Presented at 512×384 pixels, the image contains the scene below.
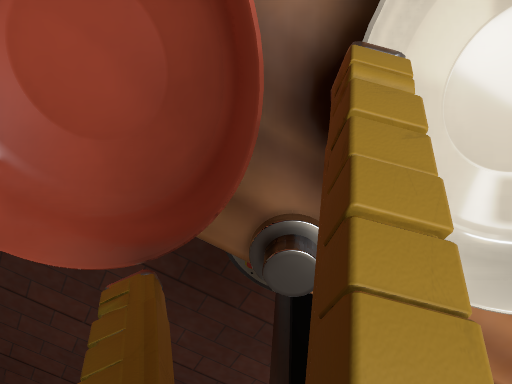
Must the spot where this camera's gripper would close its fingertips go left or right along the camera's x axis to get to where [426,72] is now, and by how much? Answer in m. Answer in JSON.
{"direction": "right", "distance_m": 0.063}

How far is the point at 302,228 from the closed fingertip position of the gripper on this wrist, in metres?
0.072

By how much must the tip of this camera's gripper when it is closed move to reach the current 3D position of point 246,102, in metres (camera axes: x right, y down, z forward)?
(-0.020, -0.061, 0.005)

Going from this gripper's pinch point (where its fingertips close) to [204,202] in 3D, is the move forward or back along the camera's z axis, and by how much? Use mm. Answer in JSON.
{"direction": "forward", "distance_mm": 27}

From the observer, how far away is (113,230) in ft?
0.624

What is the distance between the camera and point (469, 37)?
156mm

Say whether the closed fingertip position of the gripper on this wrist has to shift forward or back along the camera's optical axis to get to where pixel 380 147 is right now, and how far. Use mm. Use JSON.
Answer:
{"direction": "back", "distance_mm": 74}

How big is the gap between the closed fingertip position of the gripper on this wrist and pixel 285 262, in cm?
6.6

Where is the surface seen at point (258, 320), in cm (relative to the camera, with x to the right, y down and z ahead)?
(1.1, 59.0, 159.3)

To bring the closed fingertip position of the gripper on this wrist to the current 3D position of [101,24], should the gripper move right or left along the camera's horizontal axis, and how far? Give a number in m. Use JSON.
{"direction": "left", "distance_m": 0.091}

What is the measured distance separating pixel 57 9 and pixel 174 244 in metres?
0.127

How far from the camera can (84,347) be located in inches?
71.20

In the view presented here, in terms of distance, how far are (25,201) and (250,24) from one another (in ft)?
0.527

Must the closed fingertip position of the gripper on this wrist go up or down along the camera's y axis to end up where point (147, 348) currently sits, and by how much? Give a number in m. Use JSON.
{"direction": "down", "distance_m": 0.023}

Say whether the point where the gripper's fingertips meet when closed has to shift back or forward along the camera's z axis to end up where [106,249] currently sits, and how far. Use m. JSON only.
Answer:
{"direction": "forward", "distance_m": 0.044}

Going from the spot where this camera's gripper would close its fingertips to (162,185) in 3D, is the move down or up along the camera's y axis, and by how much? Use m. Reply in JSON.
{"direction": "up", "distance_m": 0.028}

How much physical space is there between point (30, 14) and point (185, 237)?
0.134 meters

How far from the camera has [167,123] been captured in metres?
0.186

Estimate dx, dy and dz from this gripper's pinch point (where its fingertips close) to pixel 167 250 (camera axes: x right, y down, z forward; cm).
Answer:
(-5.8, 0.3, 2.8)

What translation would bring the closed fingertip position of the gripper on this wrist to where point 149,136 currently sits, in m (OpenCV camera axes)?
(-0.075, -0.055, 0.053)
